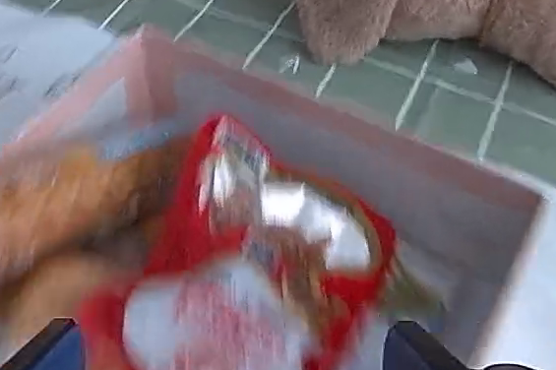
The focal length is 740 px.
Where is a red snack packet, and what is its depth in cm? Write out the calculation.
Position in the image: (269, 264)
Endpoints: (157, 244), (340, 360)
Apparent size = √((340 - 157)² + (360 - 244)²) = 217 px
Real size ≈ 7.8 cm
Distance from the camera = focal length × real size / apparent size = 740 × 7.8 / 217 = 26.6 cm
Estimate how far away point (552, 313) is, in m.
0.30
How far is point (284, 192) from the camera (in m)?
0.29
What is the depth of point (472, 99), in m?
0.40
